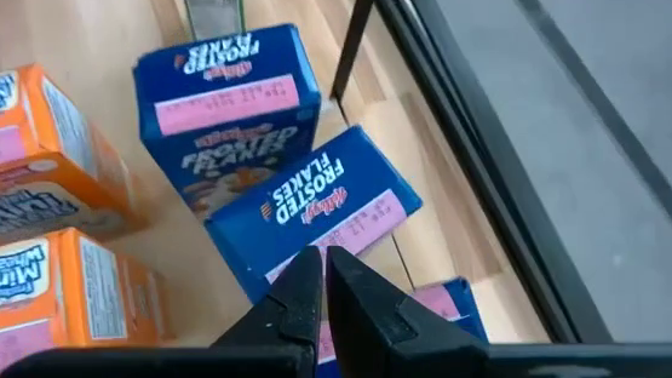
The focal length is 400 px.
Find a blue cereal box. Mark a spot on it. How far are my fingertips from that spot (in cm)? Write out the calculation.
Where the fingertips would meet: at (331, 267), depth ≈ 10.9 cm
Blue cereal box: at (227, 87), depth ≈ 15.5 cm
Ahead = object depth - fingertip depth = 15.5 - 10.9 = 4.6 cm
Right of the fingertips ≈ -3.6 cm
Down from the fingertips ≈ -6.3 cm
Straight-line distance = sqrt(ahead^2 + right^2 + down^2) = sqrt(4.6^2 + (-3.6)^2 + (-6.3)^2) = 8.6 cm
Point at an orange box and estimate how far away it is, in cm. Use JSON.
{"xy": [19, 173], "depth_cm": 15.4}
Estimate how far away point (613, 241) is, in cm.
124.9
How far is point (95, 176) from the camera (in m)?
0.183
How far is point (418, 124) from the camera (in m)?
0.347
